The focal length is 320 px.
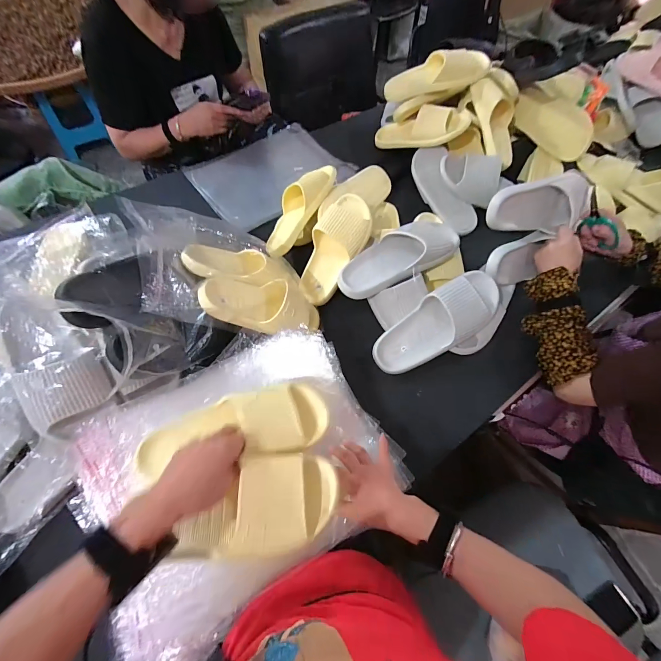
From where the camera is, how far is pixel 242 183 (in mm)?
926

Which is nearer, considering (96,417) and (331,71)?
(96,417)

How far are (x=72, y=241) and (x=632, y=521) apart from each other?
1.311 meters

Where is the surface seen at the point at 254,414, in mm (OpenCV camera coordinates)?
(-94, 104, 399)

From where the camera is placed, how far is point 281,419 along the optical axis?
1.347ft

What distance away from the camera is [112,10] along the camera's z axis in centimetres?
79.4

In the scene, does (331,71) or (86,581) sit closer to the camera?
(86,581)

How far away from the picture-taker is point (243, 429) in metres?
0.384

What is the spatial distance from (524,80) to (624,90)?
747 millimetres

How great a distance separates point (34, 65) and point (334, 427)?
93.19 inches

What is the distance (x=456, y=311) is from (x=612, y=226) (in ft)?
1.419

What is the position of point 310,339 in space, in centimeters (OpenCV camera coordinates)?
(-3.4, 1.5, 54.6)

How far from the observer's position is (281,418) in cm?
41.1

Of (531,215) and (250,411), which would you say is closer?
(250,411)

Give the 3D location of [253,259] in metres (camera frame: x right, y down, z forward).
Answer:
(-0.147, -0.135, 0.618)

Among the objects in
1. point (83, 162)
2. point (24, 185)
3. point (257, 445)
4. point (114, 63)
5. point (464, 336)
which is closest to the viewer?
point (257, 445)

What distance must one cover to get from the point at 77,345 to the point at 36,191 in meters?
1.014

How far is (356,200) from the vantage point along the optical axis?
0.702 metres

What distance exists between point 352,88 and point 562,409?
54.31 inches

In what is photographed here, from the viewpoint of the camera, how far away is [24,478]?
509 millimetres

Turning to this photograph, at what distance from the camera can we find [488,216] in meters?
0.669

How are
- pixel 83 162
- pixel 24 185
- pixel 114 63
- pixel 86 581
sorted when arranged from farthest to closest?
pixel 83 162 → pixel 24 185 → pixel 114 63 → pixel 86 581

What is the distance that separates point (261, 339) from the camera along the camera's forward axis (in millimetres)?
586
